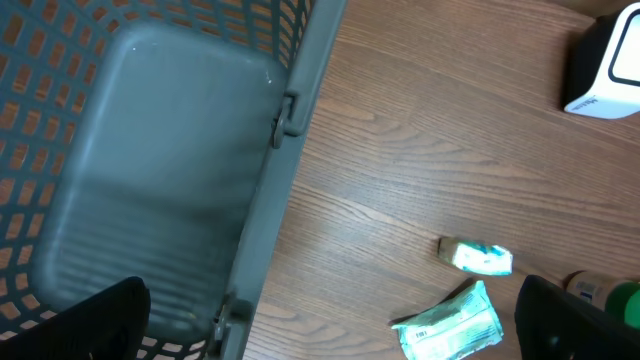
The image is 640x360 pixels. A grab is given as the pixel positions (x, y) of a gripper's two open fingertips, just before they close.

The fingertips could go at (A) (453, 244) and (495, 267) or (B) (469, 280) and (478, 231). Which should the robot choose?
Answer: B

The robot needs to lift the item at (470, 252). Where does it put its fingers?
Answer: [[465, 277], [472, 234]]

